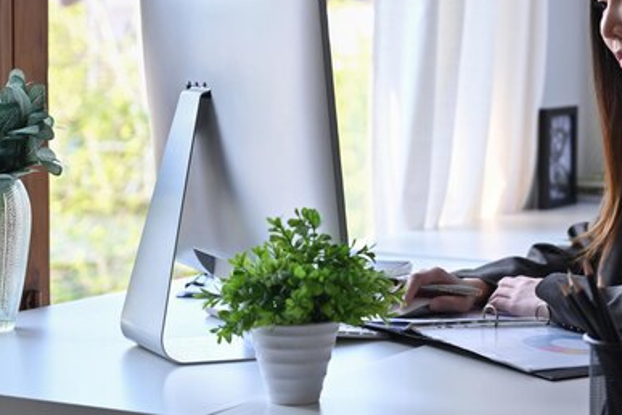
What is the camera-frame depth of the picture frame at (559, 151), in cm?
385.6
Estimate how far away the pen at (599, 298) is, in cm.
137.9
